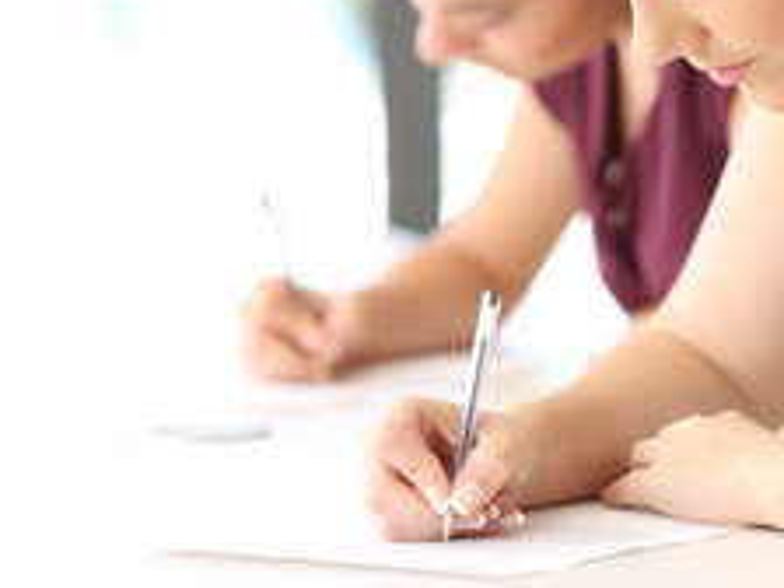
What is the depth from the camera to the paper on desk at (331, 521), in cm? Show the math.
Opposite edges: (138, 481), (720, 532)
True span parallel to the image plane ≈ 30.5 cm
Span in the image = √((720 - 138)² + (532 - 481)²) = 584 px
Focal length ≈ 3710 px
Depth = focal length · true span / span in the image = 3710 · 30.5 / 584 = 193.8 cm
